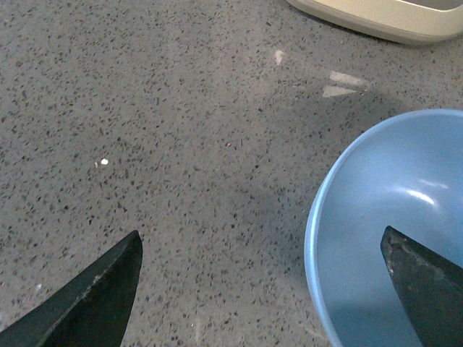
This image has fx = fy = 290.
Work out how far the gripper fingertips are from the blue bowl near (398, 177). -> 110 millimeters
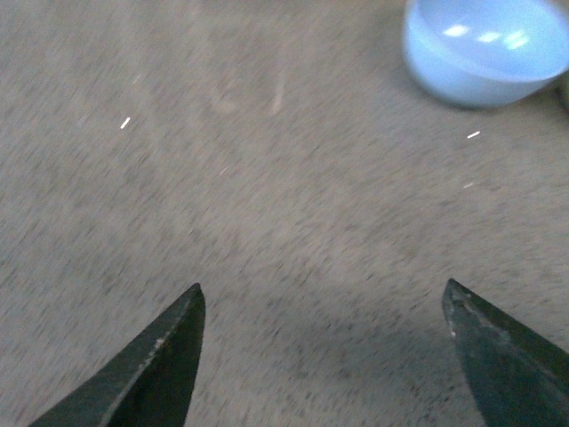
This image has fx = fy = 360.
Work out how far the gripper fingertips are from the blue bowl near (481, 53). -> 349 millimeters
